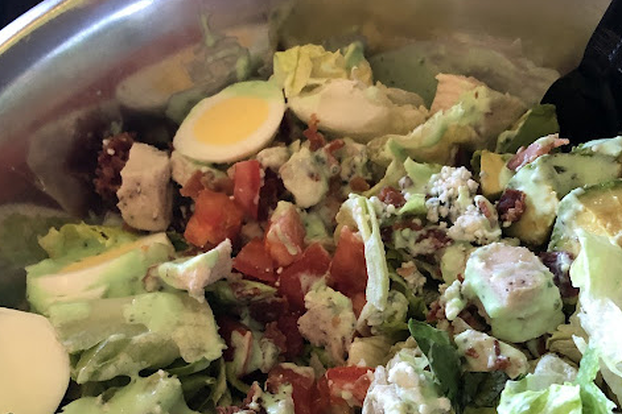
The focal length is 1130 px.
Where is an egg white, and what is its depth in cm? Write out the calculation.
Position in the image: (231, 123)
Edges: (177, 150), (283, 96)
Size in the image = sqrt((283 - 177)^2 + (150 - 96)^2) = 119 px
Physical size: about 4.7 cm
Distance from the camera = focal length * physical size / size in the image = 1130 * 4.7 / 119 = 44.6 cm
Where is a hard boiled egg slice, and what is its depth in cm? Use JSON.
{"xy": [12, 368], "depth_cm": 40.6}
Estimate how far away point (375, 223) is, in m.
0.409
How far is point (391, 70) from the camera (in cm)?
46.7
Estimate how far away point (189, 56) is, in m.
0.441
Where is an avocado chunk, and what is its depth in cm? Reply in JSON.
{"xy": [612, 218], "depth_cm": 38.9}
